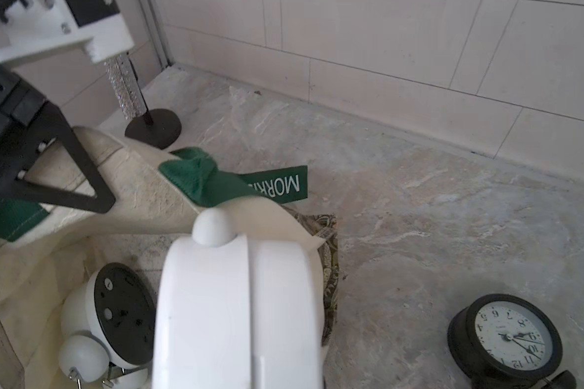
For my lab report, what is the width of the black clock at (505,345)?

9.6 centimetres

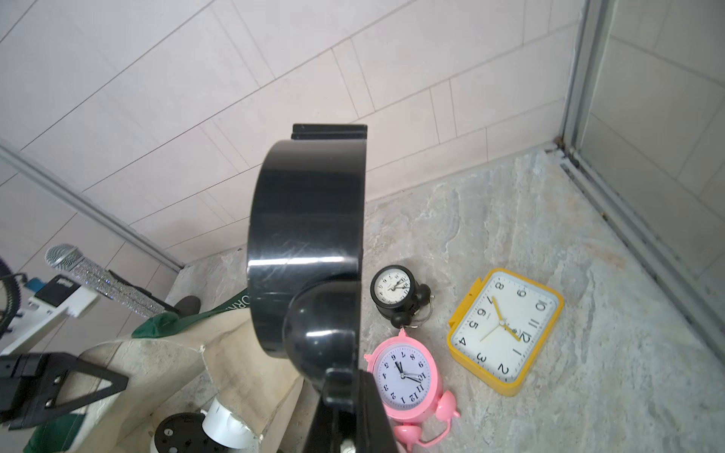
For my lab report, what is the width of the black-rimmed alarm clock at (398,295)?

9.4 centimetres

